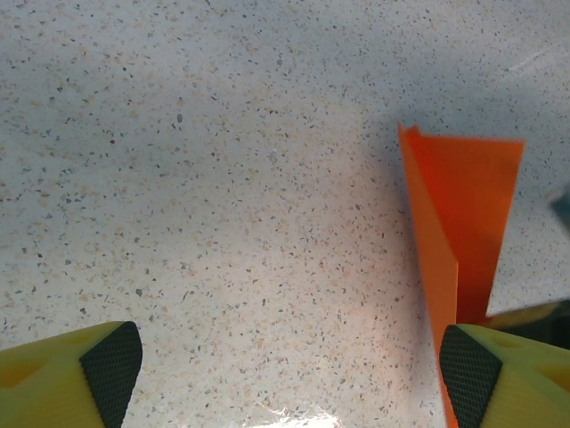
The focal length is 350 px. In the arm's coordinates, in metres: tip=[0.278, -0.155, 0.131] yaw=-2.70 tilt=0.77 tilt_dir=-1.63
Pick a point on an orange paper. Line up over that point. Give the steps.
Orange paper: at (461, 178)
Spot straight below the gripper: (202, 307)
Error right in the image ≈ 0.181 m
Error up in the image ≈ 0.089 m
Image right, in the arm's axes = (cos(yaw), sin(yaw)) = (cos(-2.70), sin(-2.70)) = (-0.904, -0.427)
Image up, in the arm's axes = (-sin(yaw), cos(yaw)) = (0.427, -0.904)
Move = error right · image right + error up · image up = 0.181 · (-0.904, -0.427) + 0.089 · (0.427, -0.904) = (-0.126, -0.158) m
Target = tip + move = (0.278, -0.155) + (-0.126, -0.158) = (0.152, -0.313) m
Length of the move = √((-0.126)² + (-0.158)²) = 0.202 m
Lined up already (within 0.02 m)? 0.202 ≥ 0.02, so no
